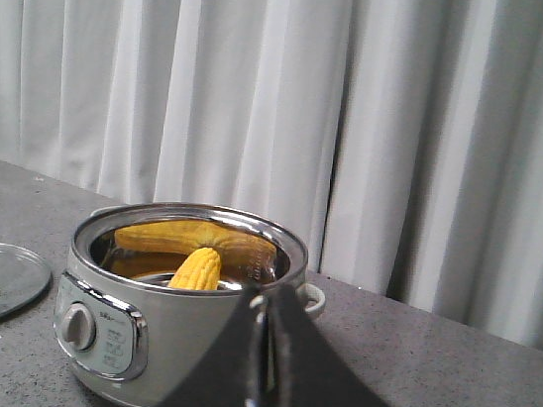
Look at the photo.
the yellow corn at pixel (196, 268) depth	0.504 meters
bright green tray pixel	no bright green tray in this image
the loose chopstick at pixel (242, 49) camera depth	no loose chopstick in this image
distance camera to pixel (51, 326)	0.550 meters
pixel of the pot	(179, 328)
